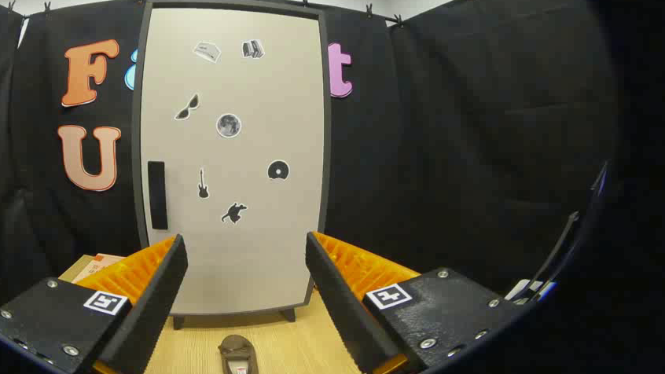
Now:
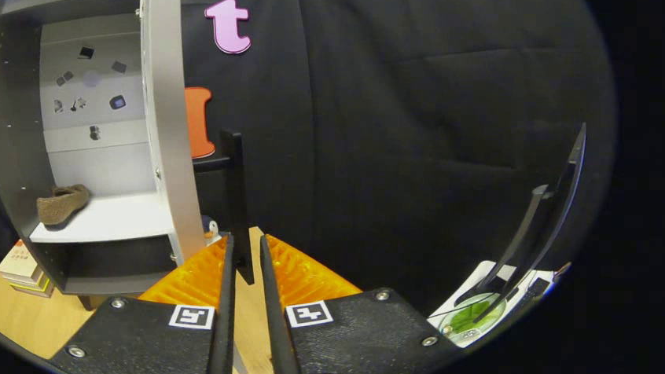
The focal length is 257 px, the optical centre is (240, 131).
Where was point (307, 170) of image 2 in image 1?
[391, 208]
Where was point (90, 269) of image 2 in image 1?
hidden
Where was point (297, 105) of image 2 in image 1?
[390, 148]
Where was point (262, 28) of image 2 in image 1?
[361, 74]
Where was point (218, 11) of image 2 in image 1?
[325, 55]
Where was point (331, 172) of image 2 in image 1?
[411, 210]
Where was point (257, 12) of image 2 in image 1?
[357, 57]
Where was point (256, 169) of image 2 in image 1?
[350, 205]
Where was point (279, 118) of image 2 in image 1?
[374, 159]
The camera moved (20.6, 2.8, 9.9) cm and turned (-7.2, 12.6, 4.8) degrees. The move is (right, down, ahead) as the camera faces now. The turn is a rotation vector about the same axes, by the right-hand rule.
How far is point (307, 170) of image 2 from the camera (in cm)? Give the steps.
Same point in image 1: (391, 208)
Lens distortion: too large to triangulate
Depth: about 112.0 cm
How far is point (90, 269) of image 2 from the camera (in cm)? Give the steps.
Same point in image 1: hidden, so can't triangulate
Depth: about 51.4 cm
